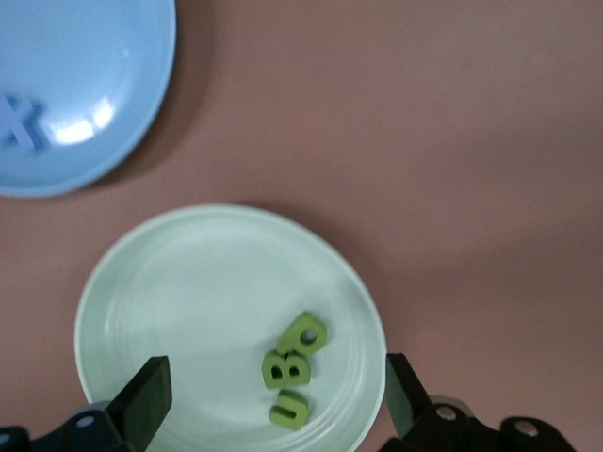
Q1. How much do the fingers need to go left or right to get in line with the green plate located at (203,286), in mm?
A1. left 54 mm

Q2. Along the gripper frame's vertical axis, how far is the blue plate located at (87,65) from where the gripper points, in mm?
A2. up 153 mm

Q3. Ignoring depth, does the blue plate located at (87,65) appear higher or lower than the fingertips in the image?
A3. higher

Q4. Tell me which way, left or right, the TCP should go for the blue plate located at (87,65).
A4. left

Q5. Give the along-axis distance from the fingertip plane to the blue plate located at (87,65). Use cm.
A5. roughly 8.0 cm

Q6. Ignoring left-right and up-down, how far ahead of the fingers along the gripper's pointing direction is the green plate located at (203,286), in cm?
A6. roughly 8.1 cm

